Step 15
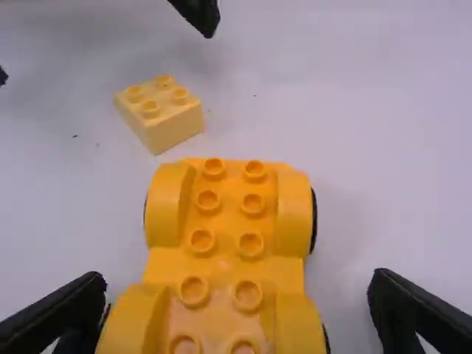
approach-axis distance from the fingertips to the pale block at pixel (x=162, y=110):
0.074 metres.
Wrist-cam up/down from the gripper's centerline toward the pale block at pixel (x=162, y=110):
Up.
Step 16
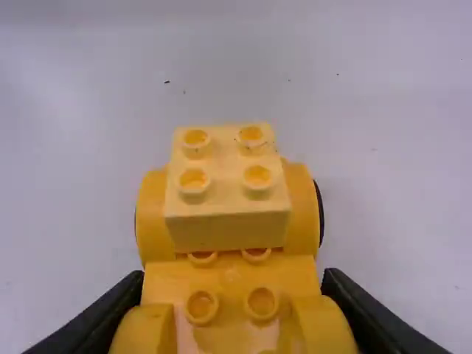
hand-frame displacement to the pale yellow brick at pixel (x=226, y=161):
Left by 0.004 metres / up by 0.041 metres / forward by 0.008 metres.
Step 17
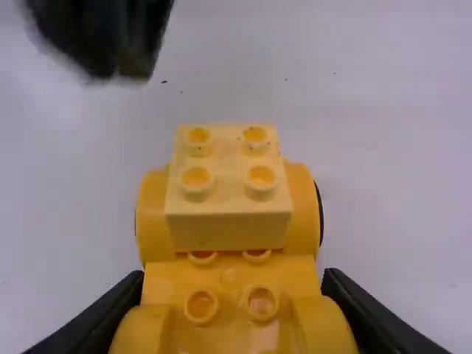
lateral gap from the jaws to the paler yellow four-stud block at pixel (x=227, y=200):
Left by 0.003 metres.
